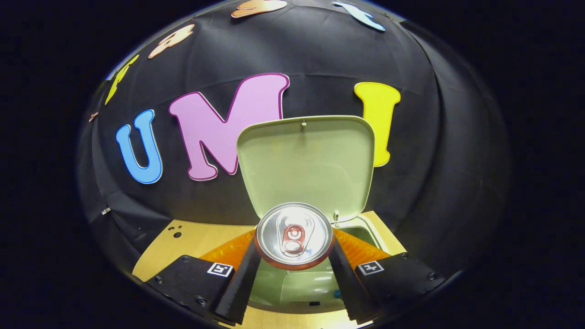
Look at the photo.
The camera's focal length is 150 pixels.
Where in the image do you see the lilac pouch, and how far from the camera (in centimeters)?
Lilac pouch not visible.
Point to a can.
<295, 235>
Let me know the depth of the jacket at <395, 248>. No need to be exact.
Not in frame.
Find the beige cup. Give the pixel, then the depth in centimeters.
Not visible.
